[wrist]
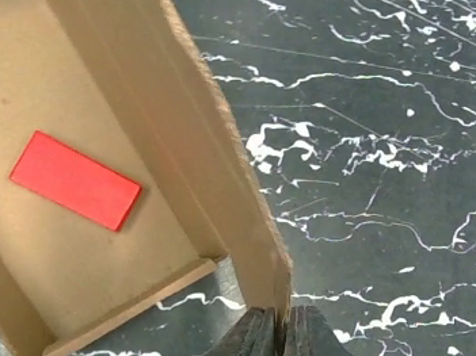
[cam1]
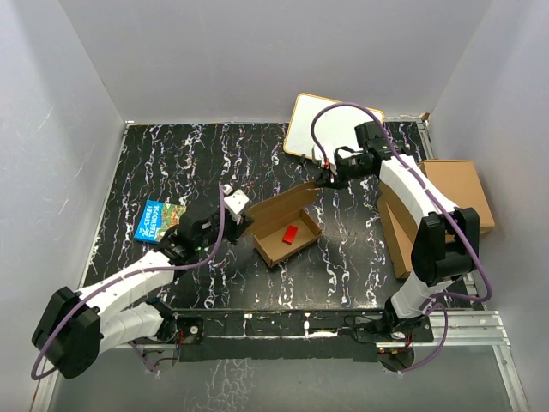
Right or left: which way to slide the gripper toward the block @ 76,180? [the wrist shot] left
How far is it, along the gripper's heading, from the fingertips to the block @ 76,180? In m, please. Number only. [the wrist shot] 0.124
